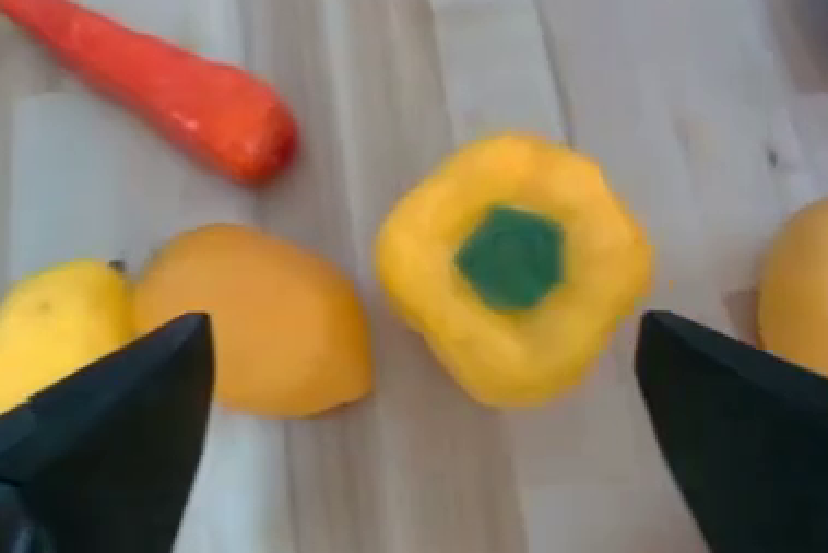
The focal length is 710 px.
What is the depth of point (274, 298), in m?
0.21
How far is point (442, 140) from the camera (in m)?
0.28
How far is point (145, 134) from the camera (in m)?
0.28
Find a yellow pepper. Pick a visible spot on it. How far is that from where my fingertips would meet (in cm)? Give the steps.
Where the fingertips would meet: at (426, 350), depth ≈ 11.0 cm
Yellow pepper: at (512, 250), depth ≈ 18.8 cm
Forward = object depth - fingertip depth = 18.8 - 11.0 = 7.8 cm
Right of the fingertips ≈ 3.0 cm
Down from the fingertips ≈ -1.3 cm
Total distance = √(forward² + right² + down²) = √(7.8² + 3.0² + (-1.3)²) = 8.5 cm
